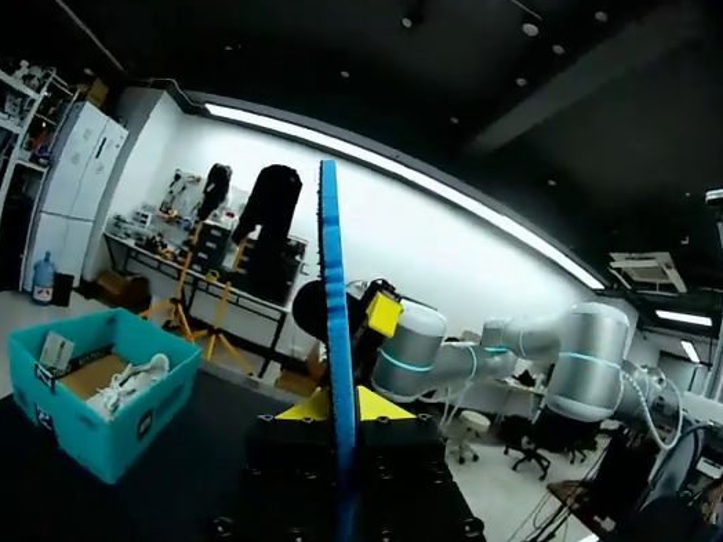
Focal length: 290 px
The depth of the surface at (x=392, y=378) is 48 cm.
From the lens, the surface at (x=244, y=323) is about 311 cm away.
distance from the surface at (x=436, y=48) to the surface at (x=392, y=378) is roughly 268 cm
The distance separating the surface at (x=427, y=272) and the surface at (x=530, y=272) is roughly 162 cm.
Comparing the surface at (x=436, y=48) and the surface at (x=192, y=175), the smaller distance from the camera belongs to the surface at (x=436, y=48).
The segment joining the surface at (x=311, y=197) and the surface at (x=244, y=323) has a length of 163 cm.
